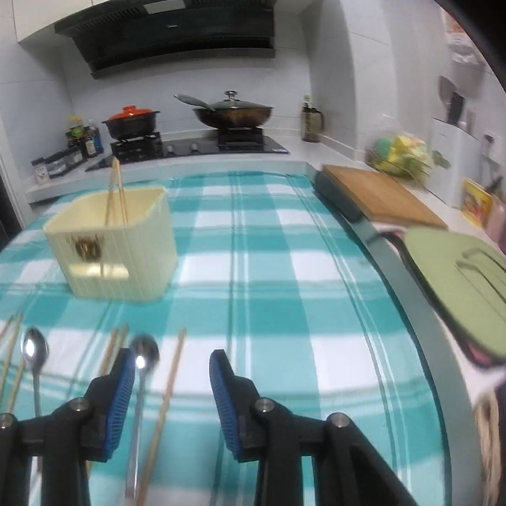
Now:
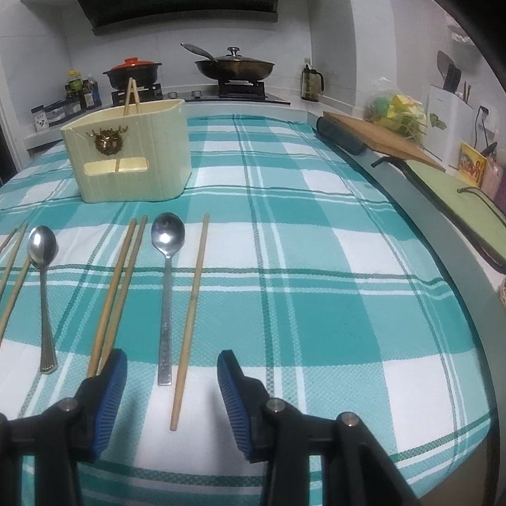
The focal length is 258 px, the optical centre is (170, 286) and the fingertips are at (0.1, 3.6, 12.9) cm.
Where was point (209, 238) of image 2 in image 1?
[182, 358]
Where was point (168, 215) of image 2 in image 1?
[144, 337]
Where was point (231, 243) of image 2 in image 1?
[202, 366]
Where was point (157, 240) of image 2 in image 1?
[133, 363]
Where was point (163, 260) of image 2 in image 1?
[138, 381]
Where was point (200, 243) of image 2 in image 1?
[172, 365]
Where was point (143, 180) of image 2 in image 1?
[124, 286]
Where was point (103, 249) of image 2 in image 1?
[87, 361]
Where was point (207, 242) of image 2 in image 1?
[180, 363]
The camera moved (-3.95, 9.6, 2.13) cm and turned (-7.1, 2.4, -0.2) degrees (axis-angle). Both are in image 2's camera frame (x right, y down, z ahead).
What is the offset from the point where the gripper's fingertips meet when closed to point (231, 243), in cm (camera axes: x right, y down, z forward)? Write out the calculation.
Same point in image 1: (202, 366)
Lens distortion: small
Corrected for the turn = (202, 366) rotated by (7.1, -2.4, 0.2) degrees = (190, 332)
Disparity in y = 332 - 243 = 89 px
Pixels from centre = 332 - 286 = 46 px
Depth = (focal length · move down - pixels from centre · move ahead) / disparity = (258 · 9.6 - 46 · 2.13) / 89 = (2476.8 - 97.98) / 89 = 2378.82 / 89 = 26.7 cm
Right of the camera ≈ 6.4 cm
Down from the camera ≈ -4.6 cm
Offset = (right, down, depth) - fingertips = (6.4, -4.6, 26.7) - (0.1, 3.6, 12.9) = (6.3, -8.2, 13.8) cm
Is that point where the fingertips would close? no
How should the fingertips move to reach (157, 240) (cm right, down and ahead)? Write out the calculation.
Same point in image 1: (133, 363)
Lens distortion: small
Corrected for the turn = (133, 363) rotated by (7.1, -2.4, 0.2) degrees = (123, 330)
Disparity in y = 330 - 240 = 90 px
Pixels from centre = 330 - 286 = 44 px
Depth = (focal length · move down - pixels from centre · move ahead) / disparity = (258 · 9.6 - 44 · 2.13) / 90 = (2476.8 - 93.72) / 90 = 2383.08 / 90 = 26.5 cm
Right of the camera ≈ -1.3 cm
Down from the camera ≈ -4.9 cm
Offset = (right, down, depth) - fingertips = (-1.3, -4.9, 26.5) - (0.1, 3.6, 12.9) = (-1.4, -8.5, 13.6) cm
Is that point where the fingertips would close? no
